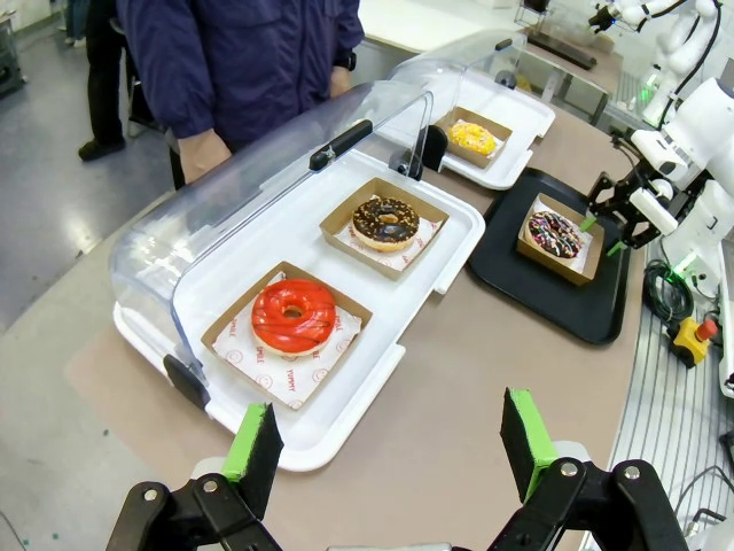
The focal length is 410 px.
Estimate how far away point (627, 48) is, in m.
1.79
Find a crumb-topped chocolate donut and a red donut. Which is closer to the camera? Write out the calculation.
Crumb-topped chocolate donut: at (385, 223), depth ≈ 56.4 cm
Red donut: at (294, 310), depth ≈ 45.7 cm
Depths: 45.7 < 56.4
Answer: red donut
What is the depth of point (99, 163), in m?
1.76
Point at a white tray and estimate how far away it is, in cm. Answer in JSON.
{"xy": [314, 431], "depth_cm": 40.6}
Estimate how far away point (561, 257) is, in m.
0.59
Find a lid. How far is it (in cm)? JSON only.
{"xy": [154, 257], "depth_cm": 31.2}
